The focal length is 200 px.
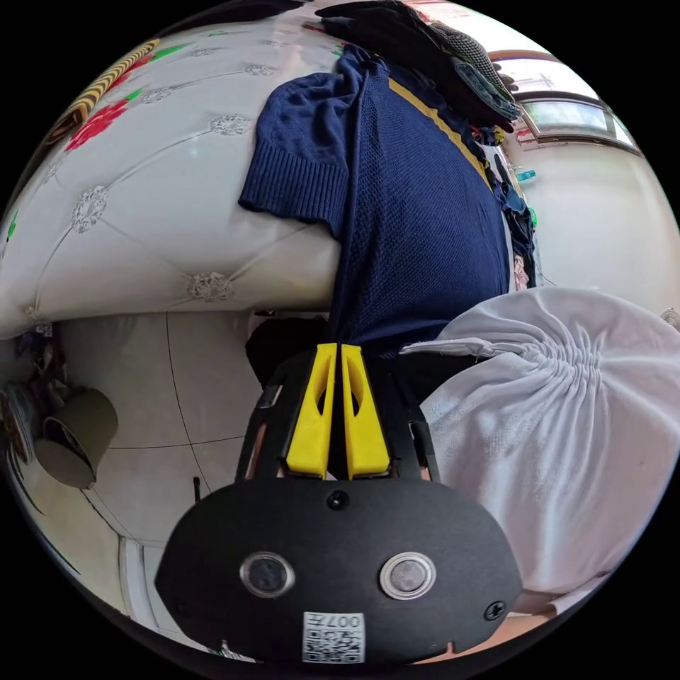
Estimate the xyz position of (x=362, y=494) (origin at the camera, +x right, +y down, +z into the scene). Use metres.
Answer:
(0.006, 0.042, 0.047)

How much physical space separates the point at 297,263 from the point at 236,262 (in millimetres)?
46

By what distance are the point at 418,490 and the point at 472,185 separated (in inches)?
22.12

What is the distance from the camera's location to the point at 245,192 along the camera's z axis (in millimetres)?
100

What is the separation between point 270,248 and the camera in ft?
0.42

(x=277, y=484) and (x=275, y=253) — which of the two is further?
(x=275, y=253)

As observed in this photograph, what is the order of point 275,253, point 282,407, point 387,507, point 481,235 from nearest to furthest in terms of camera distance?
point 387,507 < point 282,407 < point 275,253 < point 481,235

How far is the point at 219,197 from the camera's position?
0.312 ft

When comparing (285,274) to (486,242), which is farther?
(486,242)

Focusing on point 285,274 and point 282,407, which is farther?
point 285,274

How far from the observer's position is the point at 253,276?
0.444 ft

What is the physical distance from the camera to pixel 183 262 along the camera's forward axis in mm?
101

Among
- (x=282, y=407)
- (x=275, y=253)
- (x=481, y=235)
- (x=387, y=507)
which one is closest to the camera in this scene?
(x=387, y=507)

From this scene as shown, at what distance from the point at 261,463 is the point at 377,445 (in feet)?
0.14

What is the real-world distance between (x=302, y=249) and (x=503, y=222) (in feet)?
2.36

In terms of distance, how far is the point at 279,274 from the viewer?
143mm

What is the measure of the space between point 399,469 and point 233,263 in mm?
152

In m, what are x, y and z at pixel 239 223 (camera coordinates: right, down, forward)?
(-0.069, -0.082, 0.109)

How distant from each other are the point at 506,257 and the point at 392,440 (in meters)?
0.69

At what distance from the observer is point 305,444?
0.220 feet

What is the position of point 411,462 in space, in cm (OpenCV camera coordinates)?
(2.5, 4.1, 6.1)

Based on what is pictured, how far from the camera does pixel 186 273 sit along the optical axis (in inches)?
4.28

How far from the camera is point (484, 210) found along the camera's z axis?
35.0cm
